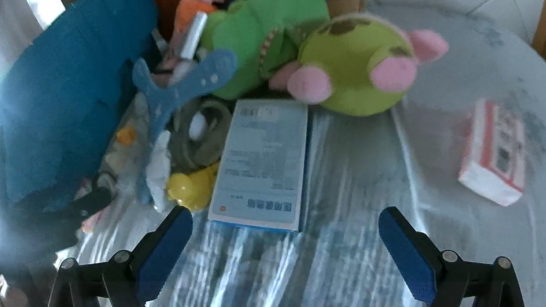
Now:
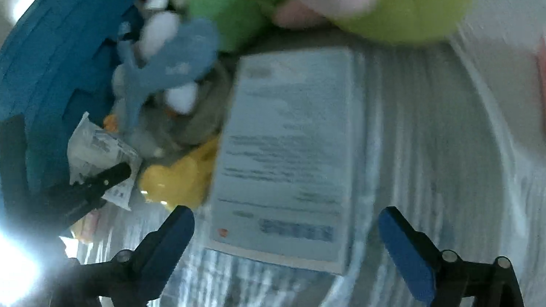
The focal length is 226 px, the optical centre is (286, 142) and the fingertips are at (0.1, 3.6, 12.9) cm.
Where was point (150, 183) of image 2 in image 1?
[175, 186]
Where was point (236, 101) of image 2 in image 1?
[234, 128]
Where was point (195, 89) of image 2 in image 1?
[205, 123]
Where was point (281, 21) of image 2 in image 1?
[270, 85]
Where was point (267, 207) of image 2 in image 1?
[252, 192]
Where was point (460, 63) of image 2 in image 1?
[394, 128]
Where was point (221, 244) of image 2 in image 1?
[220, 215]
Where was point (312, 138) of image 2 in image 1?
[280, 154]
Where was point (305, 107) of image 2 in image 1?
[277, 136]
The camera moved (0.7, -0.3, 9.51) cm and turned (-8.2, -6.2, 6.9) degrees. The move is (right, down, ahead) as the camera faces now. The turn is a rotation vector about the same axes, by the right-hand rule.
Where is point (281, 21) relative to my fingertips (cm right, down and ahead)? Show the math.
Same point in image 1: (270, 85)
Lens distortion: too large to triangulate
Estimated depth ≈ 19.9 cm
Right of the camera ≈ -0.5 cm
Down from the camera ≈ -11.9 cm
Offset = (right, down, depth) - fingertips = (-0.5, -11.9, 19.9) - (0.1, 3.6, 12.9) = (-0.6, -15.5, 7.0) cm
Between the fingers? no
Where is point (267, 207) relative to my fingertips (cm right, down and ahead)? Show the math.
Same point in image 1: (252, 192)
Lens distortion: too large to triangulate
Estimated depth ≈ 13.1 cm
Right of the camera = (x - centre x) * depth / focal length = (267 - 286) * 13.1 / 226 = -1.1 cm
Down from the camera = (y - centre y) * depth / focal length = (207 - 142) * 13.1 / 226 = 3.8 cm
Offset = (right, down, depth) - fingertips = (-1.1, 3.8, 13.1) - (0.1, 3.6, 12.9) = (-1.2, 0.2, 0.2) cm
Between the fingers? yes
